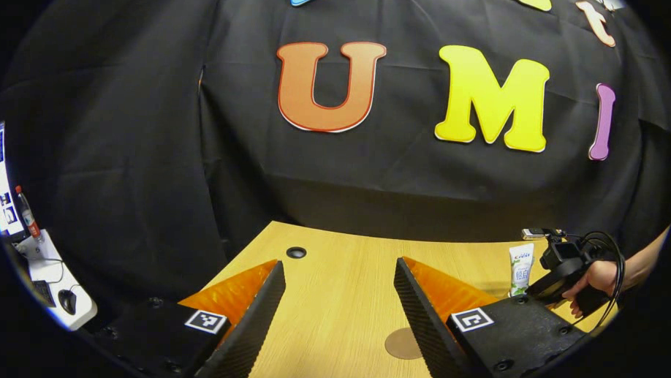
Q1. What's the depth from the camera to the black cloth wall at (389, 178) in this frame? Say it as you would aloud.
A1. sixty centimetres

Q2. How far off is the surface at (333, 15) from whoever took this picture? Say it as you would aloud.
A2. fifty centimetres

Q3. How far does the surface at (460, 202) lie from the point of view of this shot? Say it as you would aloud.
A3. fifty-seven centimetres

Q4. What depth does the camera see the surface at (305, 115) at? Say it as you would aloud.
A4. fifty-nine centimetres

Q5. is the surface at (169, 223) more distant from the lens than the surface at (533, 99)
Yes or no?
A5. yes

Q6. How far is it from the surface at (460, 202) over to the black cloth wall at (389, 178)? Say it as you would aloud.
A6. twenty-two centimetres

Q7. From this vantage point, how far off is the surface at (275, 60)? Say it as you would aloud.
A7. fifty-seven centimetres

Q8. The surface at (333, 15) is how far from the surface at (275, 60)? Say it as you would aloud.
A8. twenty-four centimetres

